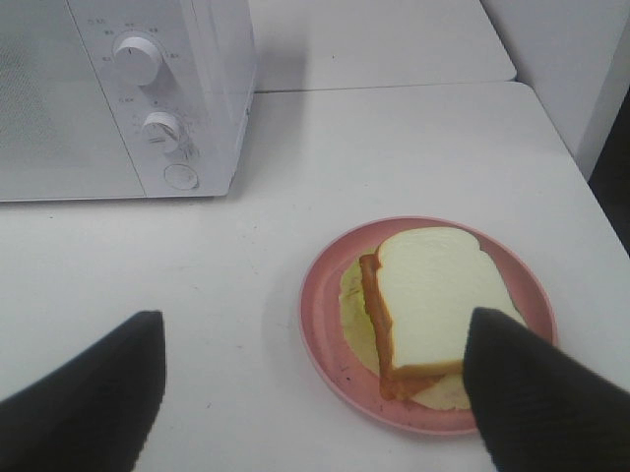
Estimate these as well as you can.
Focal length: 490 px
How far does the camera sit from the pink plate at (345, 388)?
Its depth is about 0.390 m.
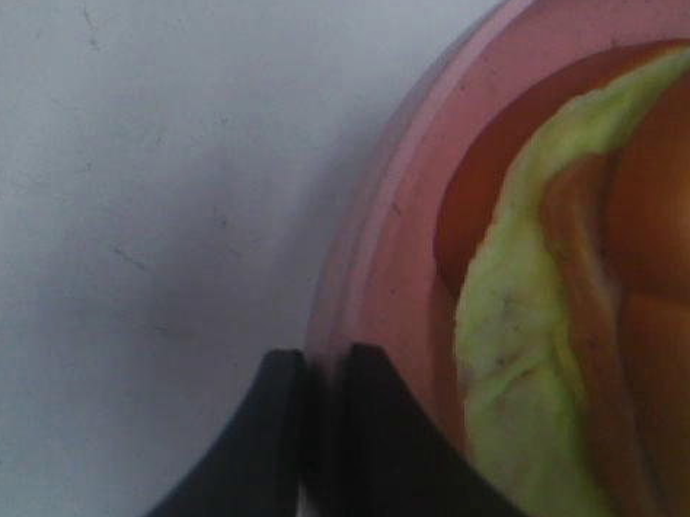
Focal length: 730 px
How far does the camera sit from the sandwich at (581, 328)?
Its depth is about 0.139 m.
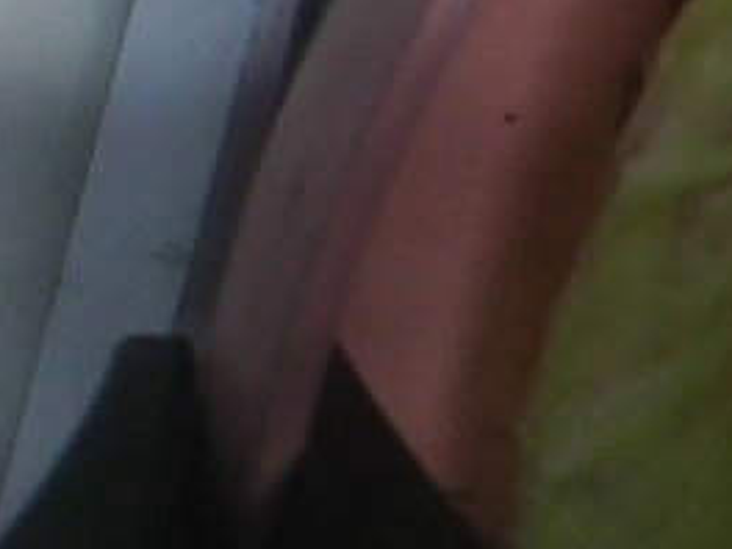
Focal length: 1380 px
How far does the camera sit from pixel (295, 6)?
Its depth is about 0.147 m.
